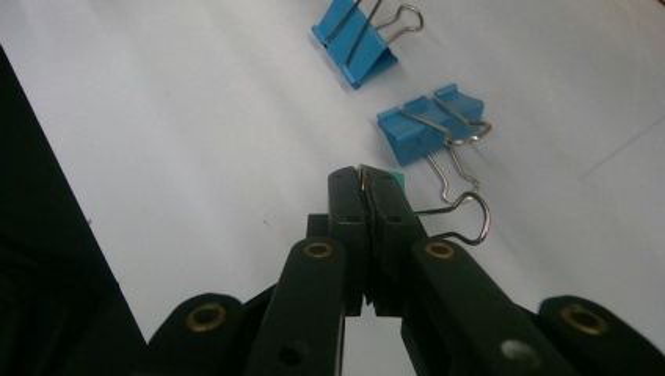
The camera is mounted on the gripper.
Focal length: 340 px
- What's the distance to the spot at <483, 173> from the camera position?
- 16.2 cm from the camera.
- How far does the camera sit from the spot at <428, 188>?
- Close to 16.3 cm.
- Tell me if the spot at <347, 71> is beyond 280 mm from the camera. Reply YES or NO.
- NO.
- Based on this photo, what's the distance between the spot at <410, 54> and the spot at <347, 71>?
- Straight line: 3.6 cm.
